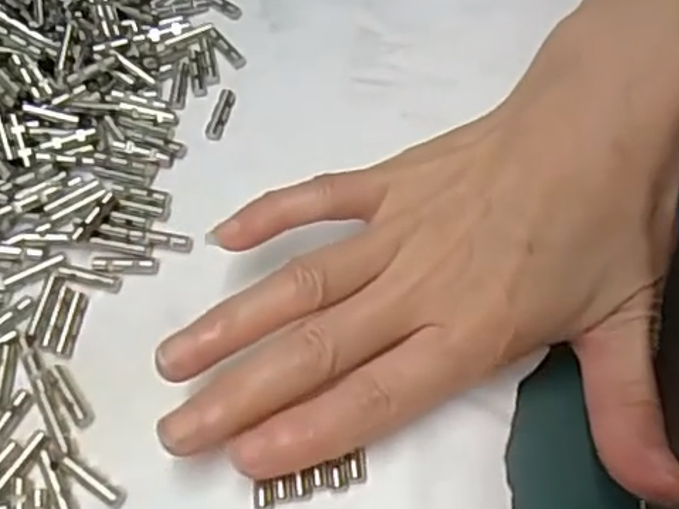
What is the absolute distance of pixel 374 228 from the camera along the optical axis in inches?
9.17

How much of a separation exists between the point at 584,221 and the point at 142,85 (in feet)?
0.55

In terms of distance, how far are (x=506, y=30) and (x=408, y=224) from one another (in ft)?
0.36

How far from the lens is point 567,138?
0.719ft

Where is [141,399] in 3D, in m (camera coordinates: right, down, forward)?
(-0.057, 0.041, 0.243)

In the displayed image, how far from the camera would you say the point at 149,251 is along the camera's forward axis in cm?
26.3

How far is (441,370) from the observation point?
0.710 feet

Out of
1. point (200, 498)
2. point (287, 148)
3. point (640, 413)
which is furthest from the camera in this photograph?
point (287, 148)

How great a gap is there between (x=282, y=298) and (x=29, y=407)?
3.27 inches

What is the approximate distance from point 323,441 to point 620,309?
0.09m

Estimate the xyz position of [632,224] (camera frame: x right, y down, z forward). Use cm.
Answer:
(7.9, -0.9, 21.6)

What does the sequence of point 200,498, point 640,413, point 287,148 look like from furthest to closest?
1. point 287,148
2. point 200,498
3. point 640,413

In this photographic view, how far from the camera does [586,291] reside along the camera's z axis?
0.706 ft

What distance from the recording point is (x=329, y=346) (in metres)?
0.22

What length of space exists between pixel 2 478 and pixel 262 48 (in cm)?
16.9

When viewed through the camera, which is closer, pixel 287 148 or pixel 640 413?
pixel 640 413

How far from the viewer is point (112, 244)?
0.868 ft

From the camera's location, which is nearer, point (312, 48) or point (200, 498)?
point (200, 498)

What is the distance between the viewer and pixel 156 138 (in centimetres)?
28.3

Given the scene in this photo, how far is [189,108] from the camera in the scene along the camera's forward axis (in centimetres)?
29.1

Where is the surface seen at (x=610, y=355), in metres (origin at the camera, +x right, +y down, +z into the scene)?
(0.071, 0.026, 0.215)

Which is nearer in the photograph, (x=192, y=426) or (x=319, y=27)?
(x=192, y=426)

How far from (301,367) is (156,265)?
0.07 metres
